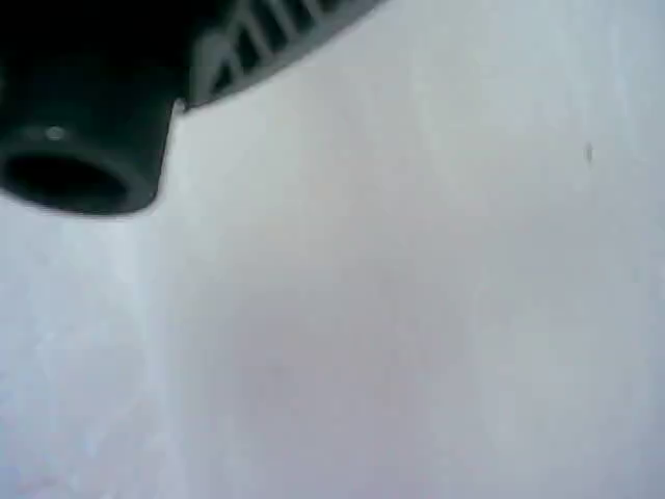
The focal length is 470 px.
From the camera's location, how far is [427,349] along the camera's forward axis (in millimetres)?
243

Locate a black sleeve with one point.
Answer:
(80,157)

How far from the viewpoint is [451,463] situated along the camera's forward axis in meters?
0.24

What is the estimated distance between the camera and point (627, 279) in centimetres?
21.9

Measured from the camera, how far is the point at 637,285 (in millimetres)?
218

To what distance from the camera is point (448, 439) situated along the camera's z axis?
0.804 feet
